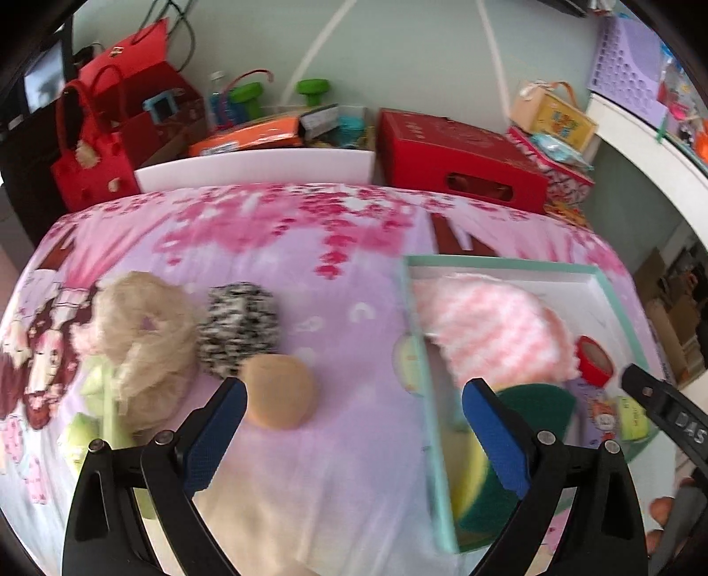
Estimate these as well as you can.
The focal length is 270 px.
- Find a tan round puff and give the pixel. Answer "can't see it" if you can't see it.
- (x=279, y=392)
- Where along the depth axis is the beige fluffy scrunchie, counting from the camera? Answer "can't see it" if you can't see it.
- 13.5 cm
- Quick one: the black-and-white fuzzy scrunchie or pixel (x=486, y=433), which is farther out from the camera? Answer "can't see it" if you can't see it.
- the black-and-white fuzzy scrunchie
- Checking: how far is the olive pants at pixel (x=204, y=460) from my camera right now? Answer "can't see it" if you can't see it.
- can't see it
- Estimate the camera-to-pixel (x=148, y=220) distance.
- 28.5 cm
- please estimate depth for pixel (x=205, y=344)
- 16.8 cm
